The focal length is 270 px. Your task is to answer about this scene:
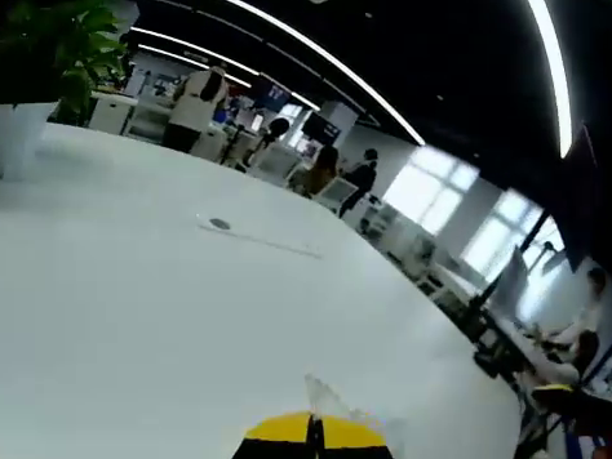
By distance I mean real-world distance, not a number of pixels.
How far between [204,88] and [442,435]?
278.9 centimetres

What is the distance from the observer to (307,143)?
3.797 metres

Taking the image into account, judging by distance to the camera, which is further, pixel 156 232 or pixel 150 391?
pixel 156 232

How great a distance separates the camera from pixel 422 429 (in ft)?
0.781

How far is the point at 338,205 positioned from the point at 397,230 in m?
1.931

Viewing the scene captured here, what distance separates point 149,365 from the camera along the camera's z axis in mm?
166

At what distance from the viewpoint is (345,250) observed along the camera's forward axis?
0.783 meters

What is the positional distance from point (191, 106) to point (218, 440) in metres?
2.644

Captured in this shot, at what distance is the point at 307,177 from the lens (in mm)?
3347

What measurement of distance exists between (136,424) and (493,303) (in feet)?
3.283

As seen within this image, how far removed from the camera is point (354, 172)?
335.2cm

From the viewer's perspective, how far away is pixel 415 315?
1.972 feet

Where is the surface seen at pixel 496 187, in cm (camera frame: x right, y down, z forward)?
(320.4, -89.7, 384.4)

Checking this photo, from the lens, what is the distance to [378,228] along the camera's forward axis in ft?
15.481

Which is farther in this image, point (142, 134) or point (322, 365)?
point (142, 134)

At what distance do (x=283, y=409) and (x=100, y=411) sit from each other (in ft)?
0.497

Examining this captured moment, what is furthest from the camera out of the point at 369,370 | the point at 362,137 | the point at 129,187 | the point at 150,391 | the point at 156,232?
the point at 362,137

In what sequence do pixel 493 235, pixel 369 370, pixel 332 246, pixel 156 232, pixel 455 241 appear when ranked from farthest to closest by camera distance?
pixel 455 241, pixel 493 235, pixel 332 246, pixel 156 232, pixel 369 370

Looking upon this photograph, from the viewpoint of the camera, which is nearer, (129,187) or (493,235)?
(129,187)

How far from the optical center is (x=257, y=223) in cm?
59.5

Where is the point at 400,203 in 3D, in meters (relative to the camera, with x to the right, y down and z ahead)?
(1.779, -0.550, 4.980)

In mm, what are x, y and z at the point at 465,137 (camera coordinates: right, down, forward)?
(2626, -1712, 3907)

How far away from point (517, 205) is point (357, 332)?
182.13 inches
